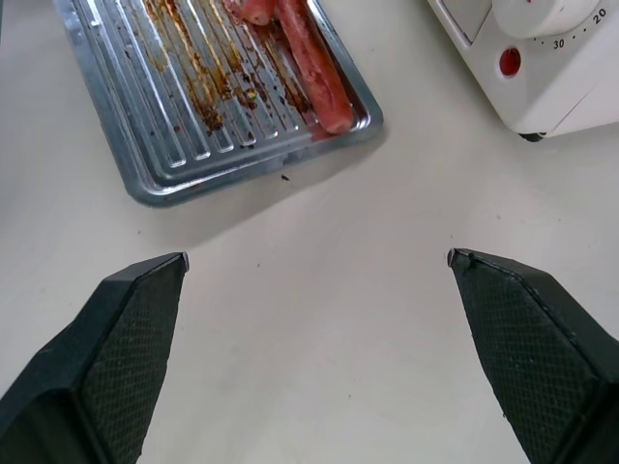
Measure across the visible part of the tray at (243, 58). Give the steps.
True span ≈ 14.7 cm
Opposite edges: (96, 108), (333, 29)
Apparent span = √((333 − 96)² + (108 − 29)²) = 250 px
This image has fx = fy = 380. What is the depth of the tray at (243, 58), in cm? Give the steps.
Distance = focal length × true span / apparent span = 380 × 14.7 / 250 = 22.3 cm
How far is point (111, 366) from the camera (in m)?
0.062
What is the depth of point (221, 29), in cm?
23.6
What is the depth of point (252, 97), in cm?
22.3
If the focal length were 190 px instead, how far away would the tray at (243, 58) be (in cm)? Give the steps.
Distance = focal length × true span / apparent span = 190 × 14.7 / 250 = 11.2 cm
